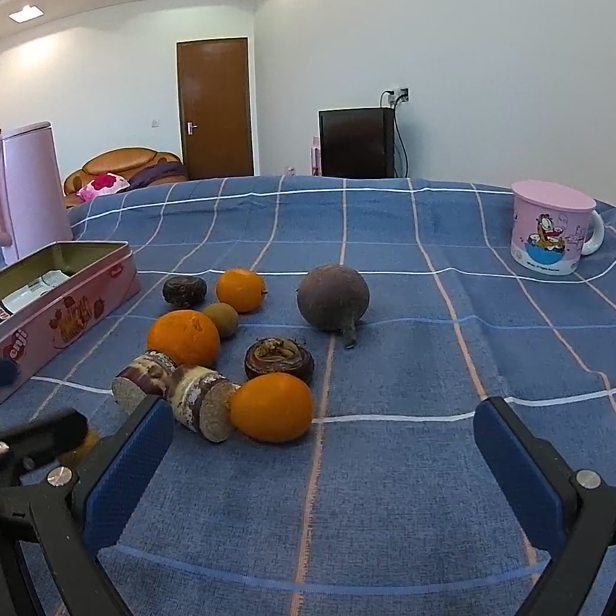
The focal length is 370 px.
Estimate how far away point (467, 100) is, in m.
1.220
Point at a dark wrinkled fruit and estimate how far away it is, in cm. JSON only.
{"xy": [184, 290], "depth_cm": 28.1}
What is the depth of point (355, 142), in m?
1.801
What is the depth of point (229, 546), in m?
0.115
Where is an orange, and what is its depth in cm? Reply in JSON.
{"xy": [270, 408], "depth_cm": 15.9}
